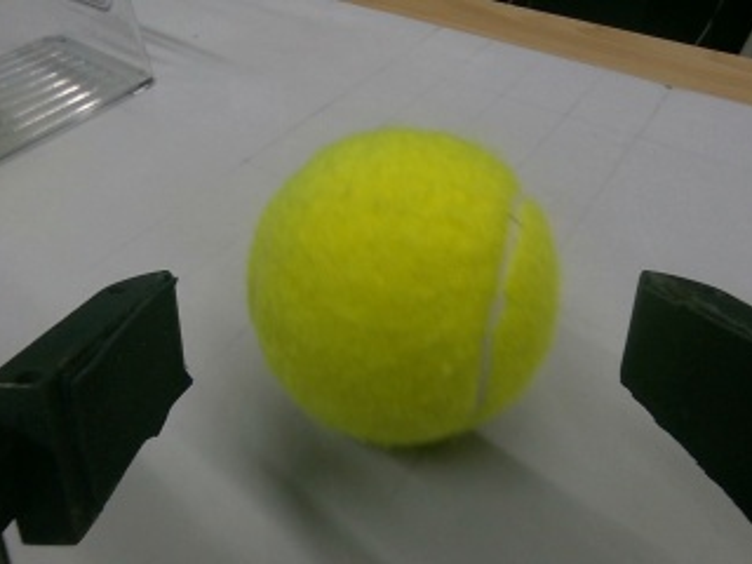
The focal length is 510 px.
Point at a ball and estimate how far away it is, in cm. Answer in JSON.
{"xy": [405, 287], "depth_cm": 8.3}
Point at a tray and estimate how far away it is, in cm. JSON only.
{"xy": [29, 90], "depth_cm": 24.3}
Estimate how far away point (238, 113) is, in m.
0.226
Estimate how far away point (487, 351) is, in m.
0.088
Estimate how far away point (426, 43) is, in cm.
26.8
